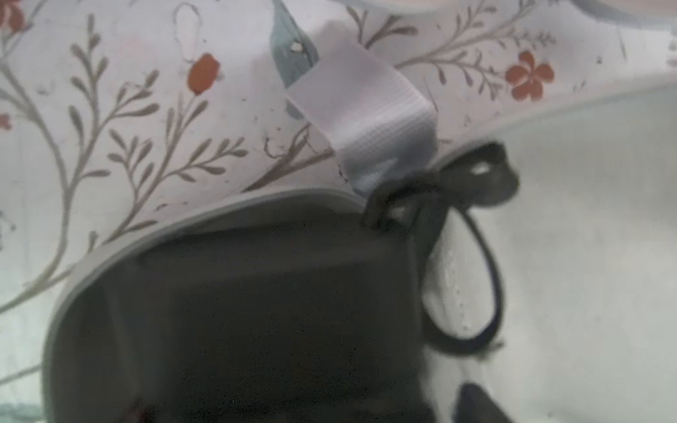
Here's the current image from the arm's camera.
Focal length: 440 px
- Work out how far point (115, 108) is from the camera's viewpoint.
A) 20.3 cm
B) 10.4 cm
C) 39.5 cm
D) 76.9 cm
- B
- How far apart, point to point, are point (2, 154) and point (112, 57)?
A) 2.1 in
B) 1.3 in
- B
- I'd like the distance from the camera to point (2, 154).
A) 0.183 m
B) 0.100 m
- B
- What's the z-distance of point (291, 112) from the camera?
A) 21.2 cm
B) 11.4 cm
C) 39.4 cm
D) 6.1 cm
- B
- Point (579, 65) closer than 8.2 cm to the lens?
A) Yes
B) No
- B
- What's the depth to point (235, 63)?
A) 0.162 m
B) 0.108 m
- B
